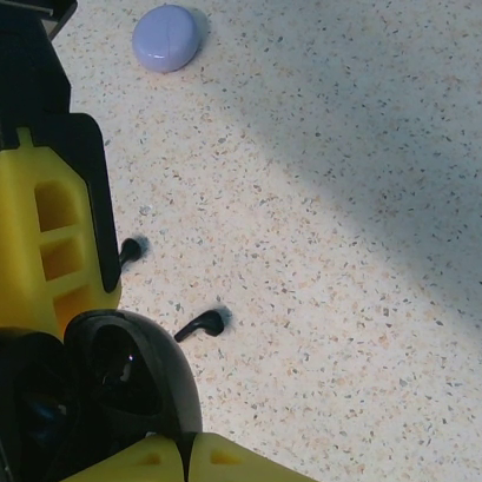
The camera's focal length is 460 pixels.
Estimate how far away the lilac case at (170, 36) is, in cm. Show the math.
True size ≈ 4.9 cm
Opposite edges: (134, 49), (200, 27)
Size in pixels = √((200 − 134)² + (49 − 27)²) = 70 px
Distance from the camera = focal length × true size / size in pixels = 460 × 4.9 / 70 = 32.2 cm
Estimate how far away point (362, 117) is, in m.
0.294
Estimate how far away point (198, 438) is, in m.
0.087
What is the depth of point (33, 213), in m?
0.096
